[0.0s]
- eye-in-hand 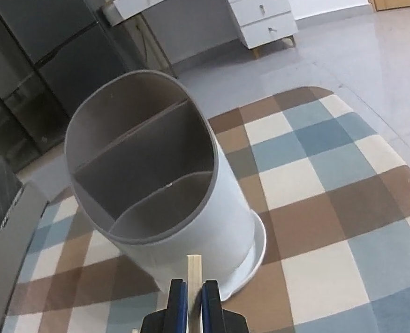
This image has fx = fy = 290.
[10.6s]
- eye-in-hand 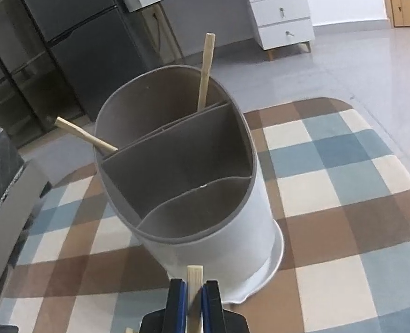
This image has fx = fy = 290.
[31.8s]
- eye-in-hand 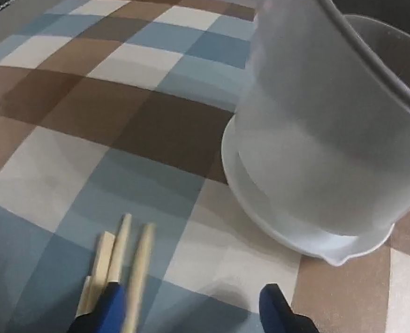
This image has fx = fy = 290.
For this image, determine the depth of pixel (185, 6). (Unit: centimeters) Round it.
34 cm.
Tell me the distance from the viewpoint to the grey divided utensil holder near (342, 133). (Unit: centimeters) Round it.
8 cm.
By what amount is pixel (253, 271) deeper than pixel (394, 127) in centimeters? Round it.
7 cm.
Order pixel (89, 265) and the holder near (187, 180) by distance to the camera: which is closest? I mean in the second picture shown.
The holder near (187, 180).
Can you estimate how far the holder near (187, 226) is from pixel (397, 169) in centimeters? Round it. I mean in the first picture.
23 cm.
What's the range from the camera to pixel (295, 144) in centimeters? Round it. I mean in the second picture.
38 cm.
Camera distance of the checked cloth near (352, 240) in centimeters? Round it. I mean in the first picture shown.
22 cm.
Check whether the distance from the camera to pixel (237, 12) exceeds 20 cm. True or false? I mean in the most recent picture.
True.
